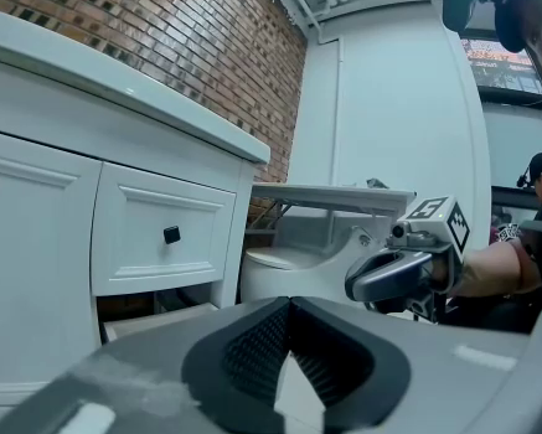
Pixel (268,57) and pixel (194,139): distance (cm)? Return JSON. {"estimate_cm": 117.7}
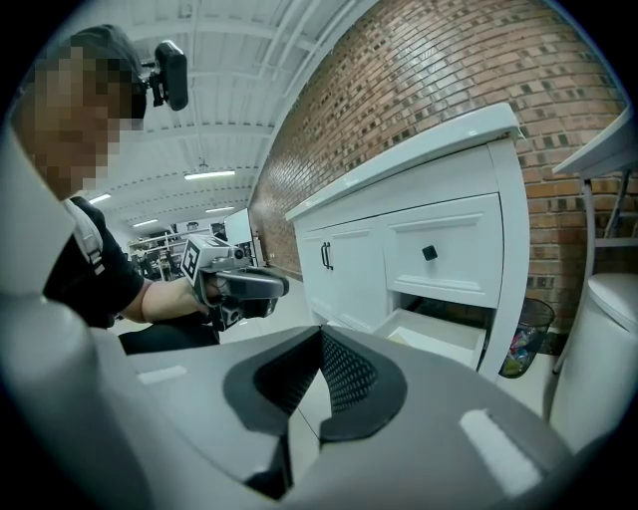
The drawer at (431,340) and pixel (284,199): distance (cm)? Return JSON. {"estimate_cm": 244.7}
